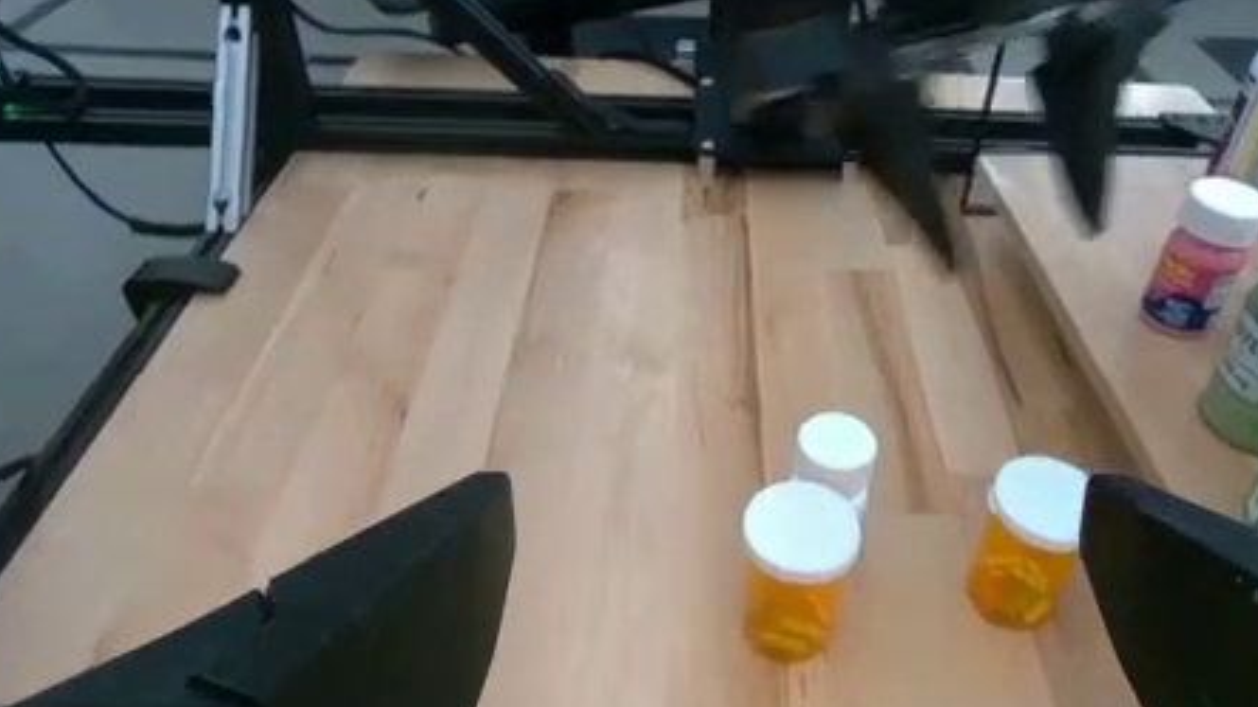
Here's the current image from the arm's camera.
In which direction, rightward or leftward from the camera, would a sideways sweep of the white-capped orange medicine bottle near [802, 526] bring it into contact with the pink bottle near [1225, 211]?
(1) rightward (2) leftward
Answer: (1)
If a text caption were centered exactly between the pink bottle near [1225, 211] and the white-capped orange medicine bottle near [802, 526], on which side of the caption would the white-capped orange medicine bottle near [802, 526] be: right or left?
(1) right (2) left
Answer: (2)
